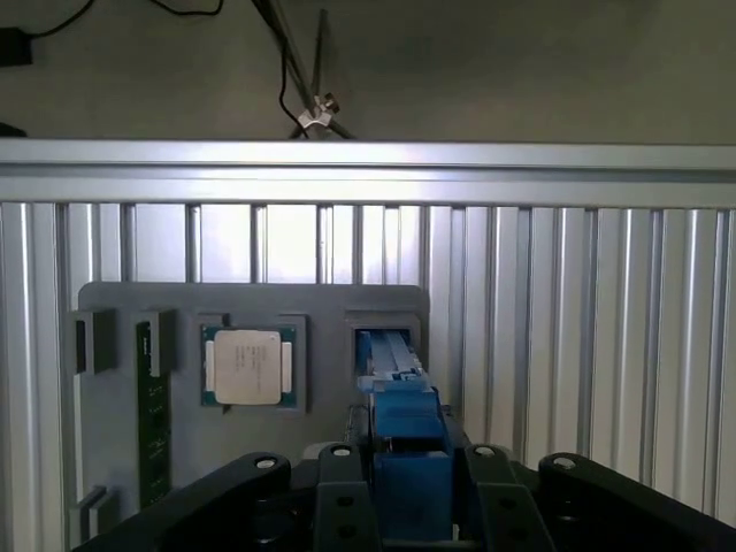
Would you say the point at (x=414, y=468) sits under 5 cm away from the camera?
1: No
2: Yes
1: No
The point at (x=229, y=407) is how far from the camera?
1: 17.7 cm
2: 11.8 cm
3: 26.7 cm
3: 26.7 cm
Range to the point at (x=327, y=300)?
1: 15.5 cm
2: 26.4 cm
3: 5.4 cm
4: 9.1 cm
2: 26.4 cm
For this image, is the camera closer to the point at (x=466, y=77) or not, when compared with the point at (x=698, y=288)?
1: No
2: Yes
1: No
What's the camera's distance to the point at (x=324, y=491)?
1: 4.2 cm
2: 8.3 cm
2: 8.3 cm
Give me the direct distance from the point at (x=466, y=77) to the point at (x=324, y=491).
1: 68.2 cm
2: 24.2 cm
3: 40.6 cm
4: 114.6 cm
4: 114.6 cm
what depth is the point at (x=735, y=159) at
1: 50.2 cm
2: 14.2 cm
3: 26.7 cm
3: 26.7 cm
